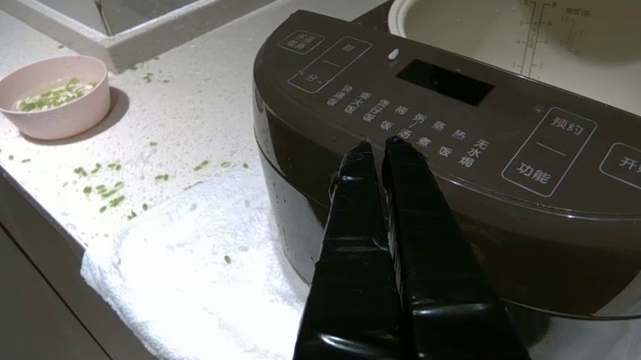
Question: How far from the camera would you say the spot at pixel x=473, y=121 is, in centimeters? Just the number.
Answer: 18.7

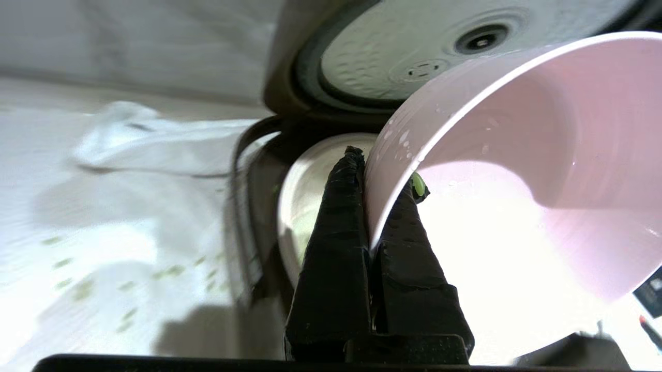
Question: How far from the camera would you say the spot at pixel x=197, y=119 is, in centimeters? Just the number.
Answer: 52.2

